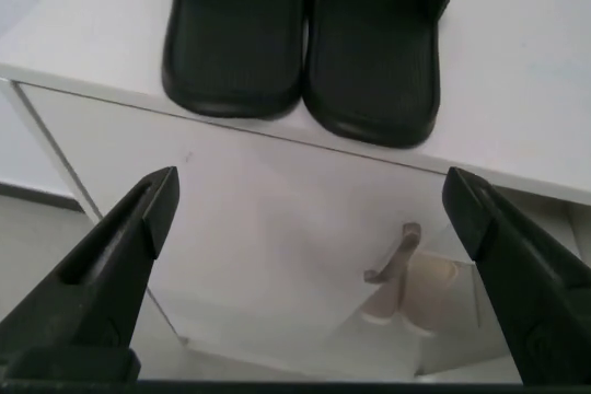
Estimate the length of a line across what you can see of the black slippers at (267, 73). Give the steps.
Physical size ≈ 14.5 cm
Endpoints: (162, 73), (438, 73)
Size in the image = 438 - 162 = 276 px
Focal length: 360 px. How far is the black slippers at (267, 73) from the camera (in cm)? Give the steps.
Distance from the camera = focal length * physical size / size in the image = 360 * 14.5 / 276 = 18.9 cm
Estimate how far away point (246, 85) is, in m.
0.176
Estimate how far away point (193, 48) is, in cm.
18.3
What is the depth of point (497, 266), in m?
0.097
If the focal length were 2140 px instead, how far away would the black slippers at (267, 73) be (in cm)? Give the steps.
Distance from the camera = focal length * physical size / size in the image = 2140 * 14.5 / 276 = 112.4 cm
